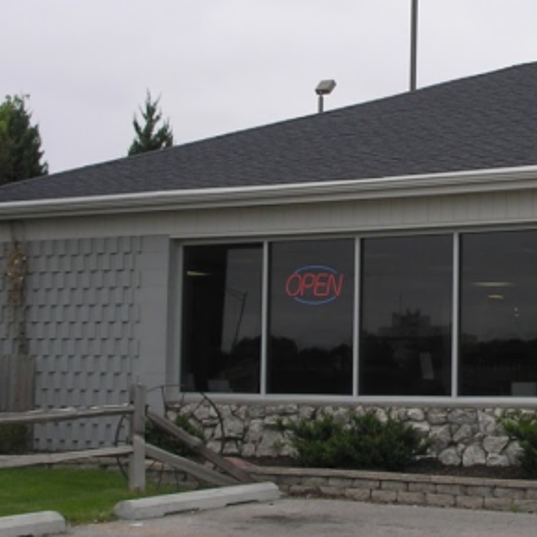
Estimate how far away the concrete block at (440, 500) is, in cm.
1219.5
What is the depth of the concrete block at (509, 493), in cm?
1187.5
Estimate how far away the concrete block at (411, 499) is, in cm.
1236.3
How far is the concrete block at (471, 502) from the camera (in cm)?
1201.6
